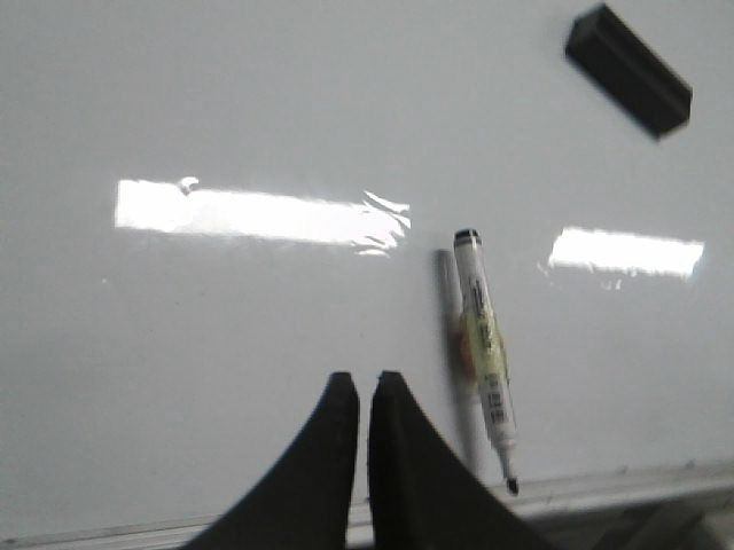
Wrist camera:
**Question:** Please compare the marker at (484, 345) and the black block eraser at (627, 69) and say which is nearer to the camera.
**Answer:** The marker.

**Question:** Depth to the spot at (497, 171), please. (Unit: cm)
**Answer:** Approximately 36.6 cm.

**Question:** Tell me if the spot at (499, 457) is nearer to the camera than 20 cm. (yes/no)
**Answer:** No.

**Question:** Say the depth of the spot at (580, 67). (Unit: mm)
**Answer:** Approximately 455 mm.

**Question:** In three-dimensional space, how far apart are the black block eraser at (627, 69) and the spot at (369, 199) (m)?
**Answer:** Approximately 0.278 m.

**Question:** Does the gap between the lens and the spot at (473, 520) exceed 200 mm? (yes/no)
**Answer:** No.

